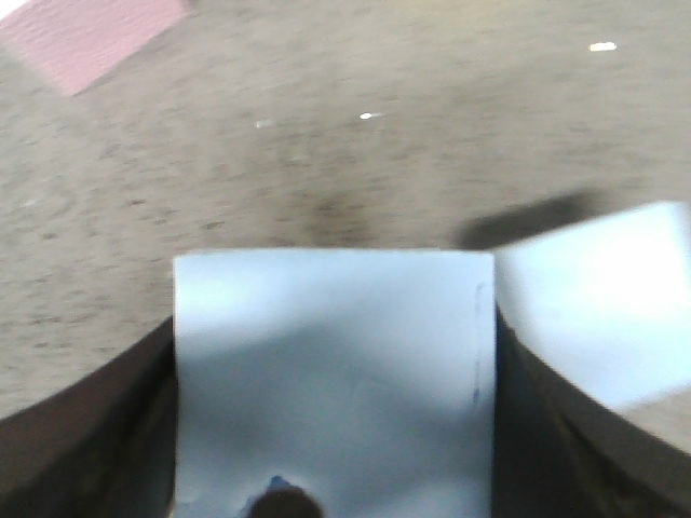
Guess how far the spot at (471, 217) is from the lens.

23 cm

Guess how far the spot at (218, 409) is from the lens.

10 cm

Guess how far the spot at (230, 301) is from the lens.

10 cm

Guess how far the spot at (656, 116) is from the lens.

24 cm

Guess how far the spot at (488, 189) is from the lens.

23 cm

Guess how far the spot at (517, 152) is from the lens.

23 cm

